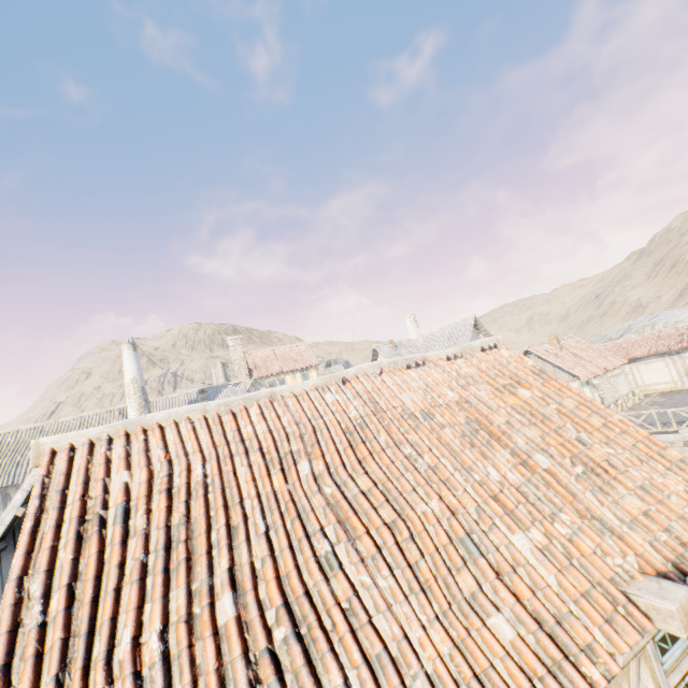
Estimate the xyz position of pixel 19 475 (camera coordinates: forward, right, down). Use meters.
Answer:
(16.98, -16.00, 6.50)

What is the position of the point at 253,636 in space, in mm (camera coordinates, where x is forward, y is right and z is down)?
(2783, -735, 2370)

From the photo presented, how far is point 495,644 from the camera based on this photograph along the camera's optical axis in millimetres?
2816

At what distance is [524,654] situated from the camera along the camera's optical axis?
2.79 meters

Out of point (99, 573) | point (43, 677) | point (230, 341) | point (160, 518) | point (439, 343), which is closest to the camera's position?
point (43, 677)

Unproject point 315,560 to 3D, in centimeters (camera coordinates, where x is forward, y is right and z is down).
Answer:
(326, -27, 205)

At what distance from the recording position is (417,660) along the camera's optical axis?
269 centimetres

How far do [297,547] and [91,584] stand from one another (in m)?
1.76

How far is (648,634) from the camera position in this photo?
10.0ft

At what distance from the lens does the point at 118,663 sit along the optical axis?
2566 mm

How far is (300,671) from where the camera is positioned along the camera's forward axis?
2.60 meters

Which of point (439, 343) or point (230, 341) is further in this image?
point (230, 341)

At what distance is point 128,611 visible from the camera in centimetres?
281

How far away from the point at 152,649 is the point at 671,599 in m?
4.37

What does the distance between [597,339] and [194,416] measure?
49.8 meters

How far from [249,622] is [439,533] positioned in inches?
76.9

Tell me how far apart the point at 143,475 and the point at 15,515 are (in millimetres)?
2006

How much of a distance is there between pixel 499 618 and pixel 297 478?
2.30 meters

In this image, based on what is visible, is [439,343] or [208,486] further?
[439,343]

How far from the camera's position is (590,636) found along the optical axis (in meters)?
2.94

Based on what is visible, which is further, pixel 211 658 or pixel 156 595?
pixel 156 595

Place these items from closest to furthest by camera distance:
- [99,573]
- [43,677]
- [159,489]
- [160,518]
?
[43,677] < [99,573] < [160,518] < [159,489]

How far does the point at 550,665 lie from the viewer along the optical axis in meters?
2.77
